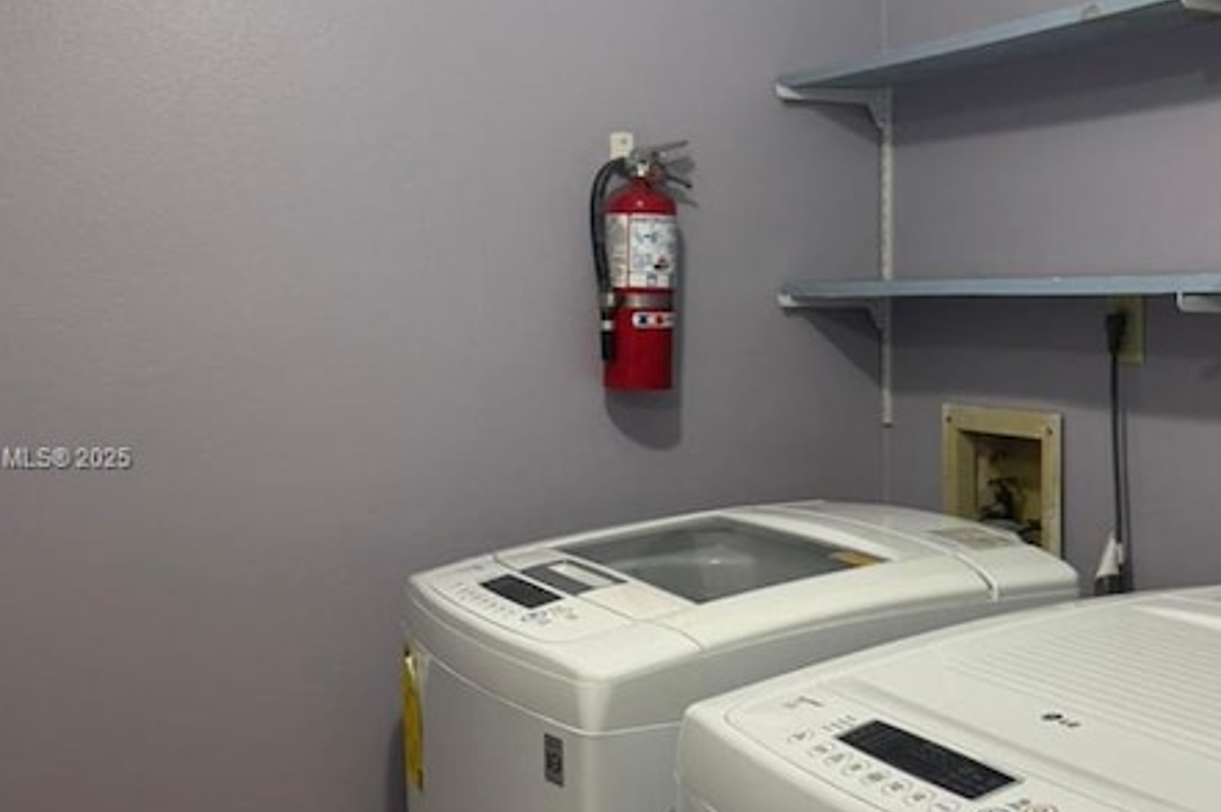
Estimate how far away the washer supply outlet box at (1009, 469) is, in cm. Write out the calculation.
Edge pixels: (1052, 410), (1052, 554)
Real span ≈ 23.7 cm
Span in pixels = 554 − 410 = 144 px
Focal length ≈ 1610 px
Depth = focal length × real span / span in pixels = 1610 × 23.7 / 144 = 265.0 cm
